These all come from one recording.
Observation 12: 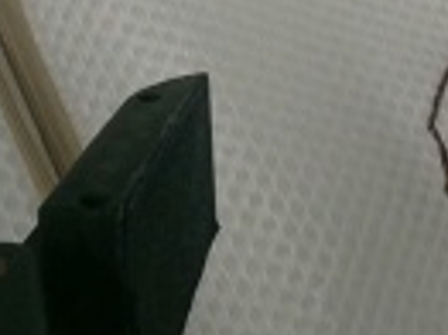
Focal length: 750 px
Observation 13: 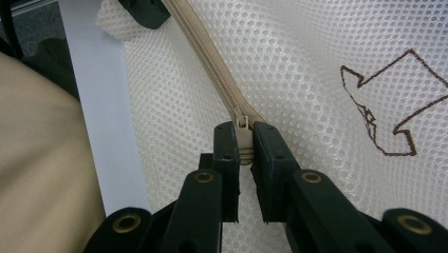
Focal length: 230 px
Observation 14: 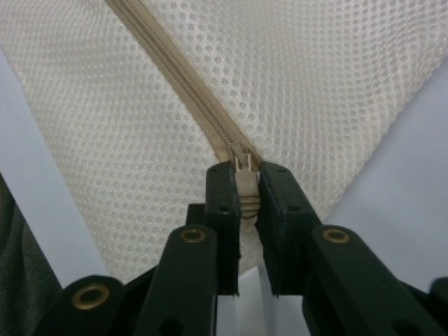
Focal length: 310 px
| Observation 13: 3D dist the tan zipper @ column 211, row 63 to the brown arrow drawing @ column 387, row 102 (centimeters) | 11.2 |
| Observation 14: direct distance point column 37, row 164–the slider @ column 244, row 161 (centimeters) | 11.6 |
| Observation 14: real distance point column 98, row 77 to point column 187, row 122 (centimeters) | 5.3 |
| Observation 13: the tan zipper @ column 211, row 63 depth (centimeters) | 10.0 |
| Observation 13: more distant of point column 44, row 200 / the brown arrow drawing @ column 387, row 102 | point column 44, row 200 |
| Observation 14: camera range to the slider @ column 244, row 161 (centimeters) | 10.1 |
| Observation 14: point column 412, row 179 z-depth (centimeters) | 13.1 |
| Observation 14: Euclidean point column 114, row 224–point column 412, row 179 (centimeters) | 12.5 |
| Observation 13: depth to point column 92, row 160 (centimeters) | 20.0 |
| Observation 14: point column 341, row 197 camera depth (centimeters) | 11.4 |
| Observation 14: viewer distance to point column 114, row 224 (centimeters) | 11.6 |
